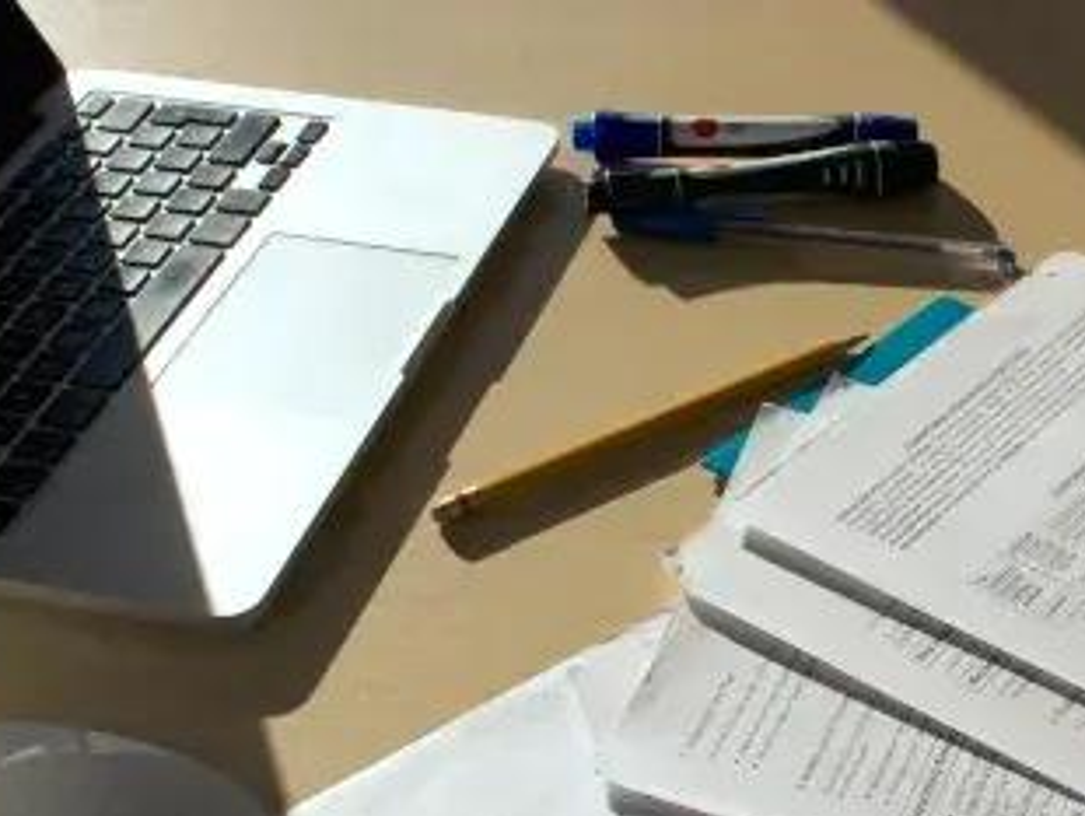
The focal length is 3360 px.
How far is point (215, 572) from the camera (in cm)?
100.6
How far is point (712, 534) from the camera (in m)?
1.019
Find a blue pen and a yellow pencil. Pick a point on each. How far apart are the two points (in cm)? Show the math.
Blue pen: pixel (813, 232), depth ~ 115.4 cm
Yellow pencil: pixel (642, 429), depth ~ 106.4 cm
Gap in the image plane ~ 8.9 cm
Depth gap = 115.4 - 106.4 = 9.0 cm
Total distance = sqrt(gap in the image plane**2 + depth gap**2) = sqrt(8.9**2 + 9.0**2) = 12.7 cm
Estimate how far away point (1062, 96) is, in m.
1.223
